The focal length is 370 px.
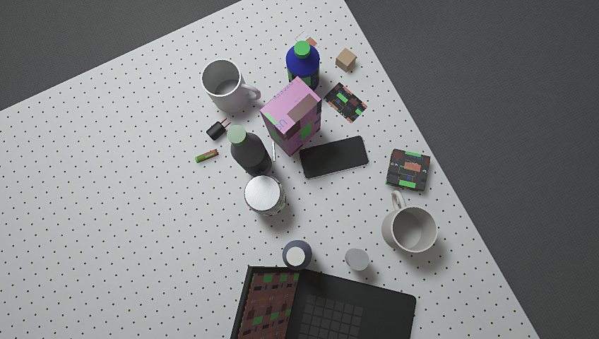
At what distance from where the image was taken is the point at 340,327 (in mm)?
730

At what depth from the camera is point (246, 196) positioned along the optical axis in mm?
698

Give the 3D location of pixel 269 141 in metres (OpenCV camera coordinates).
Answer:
(-0.066, -0.061, 0.820)

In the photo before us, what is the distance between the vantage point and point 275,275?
638 mm

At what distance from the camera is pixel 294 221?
78.5cm

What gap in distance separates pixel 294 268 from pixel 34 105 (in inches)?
27.96

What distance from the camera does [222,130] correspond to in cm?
80.6

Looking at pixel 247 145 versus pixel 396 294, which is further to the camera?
pixel 396 294

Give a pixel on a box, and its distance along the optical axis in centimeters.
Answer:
(407,170), 76.6 centimeters

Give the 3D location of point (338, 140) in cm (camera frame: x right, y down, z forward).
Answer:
(8.4, -6.2, 80.5)

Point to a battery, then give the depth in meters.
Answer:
(206, 155), 0.804 meters

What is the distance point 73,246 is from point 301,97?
58.1 centimetres

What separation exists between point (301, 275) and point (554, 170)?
4.908 ft

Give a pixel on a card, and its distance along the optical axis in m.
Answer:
[345, 102], 0.828 m

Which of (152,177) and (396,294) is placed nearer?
(396,294)

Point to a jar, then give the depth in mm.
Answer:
(265,195), 697 mm

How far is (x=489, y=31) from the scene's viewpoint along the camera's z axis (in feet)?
5.987

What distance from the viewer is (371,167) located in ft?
2.625

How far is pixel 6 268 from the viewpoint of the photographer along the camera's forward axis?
79.0cm

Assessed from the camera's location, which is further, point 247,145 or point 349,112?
point 349,112

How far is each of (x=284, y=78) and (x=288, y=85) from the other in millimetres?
201
